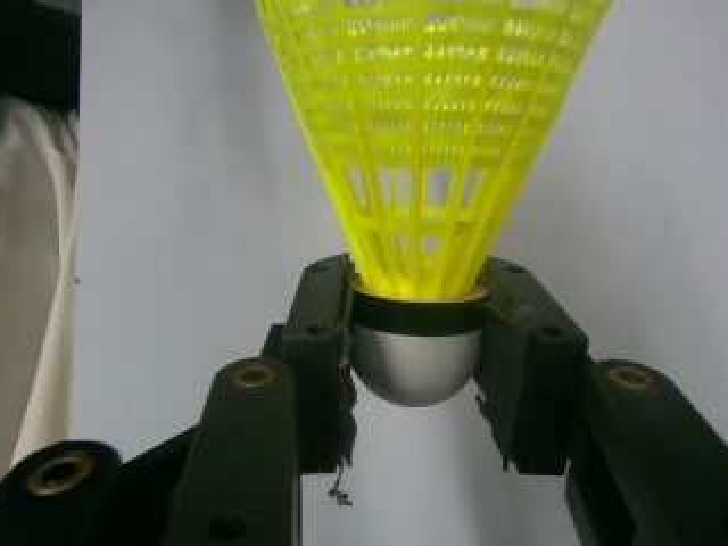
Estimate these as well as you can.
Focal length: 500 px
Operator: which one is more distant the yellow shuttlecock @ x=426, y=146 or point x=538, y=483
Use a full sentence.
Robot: Looking at the yellow shuttlecock @ x=426, y=146 and point x=538, y=483, the one further back is point x=538, y=483.
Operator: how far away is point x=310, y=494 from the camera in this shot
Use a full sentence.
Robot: The depth of point x=310, y=494 is 18.5 centimeters.
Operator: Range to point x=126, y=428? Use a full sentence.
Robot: Point x=126, y=428 appears at a camera distance of 19.9 centimeters.
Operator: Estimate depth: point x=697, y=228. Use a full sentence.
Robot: Looking through the camera, point x=697, y=228 is about 20.2 centimeters away.
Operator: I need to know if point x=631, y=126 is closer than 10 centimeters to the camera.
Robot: no
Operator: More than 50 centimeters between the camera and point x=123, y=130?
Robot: no
